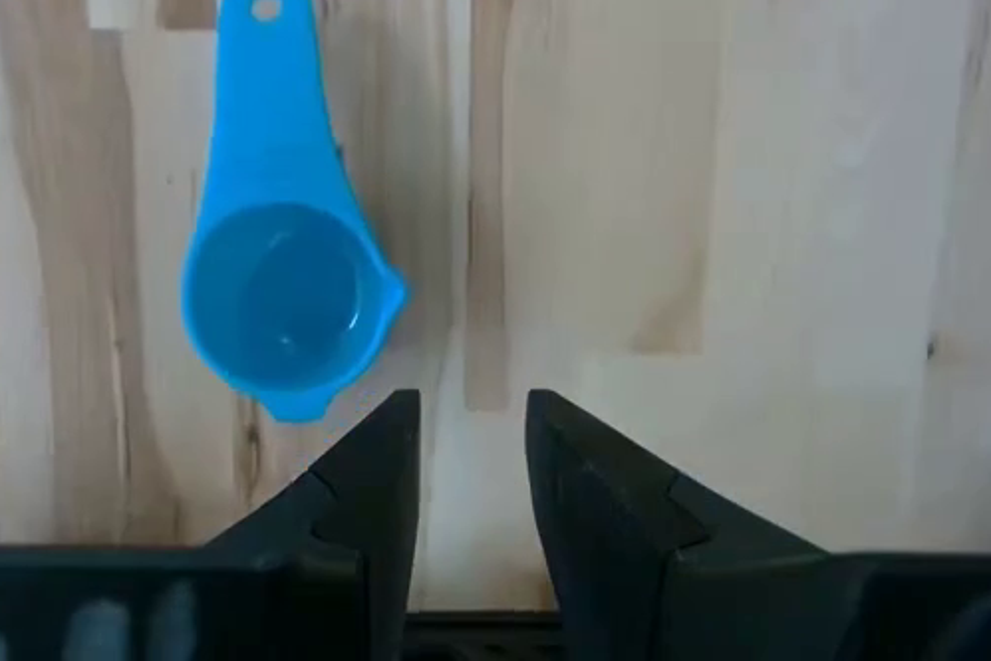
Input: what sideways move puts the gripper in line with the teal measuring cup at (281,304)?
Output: Left: 60 mm.
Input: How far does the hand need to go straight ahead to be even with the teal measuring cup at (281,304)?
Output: 115 mm.
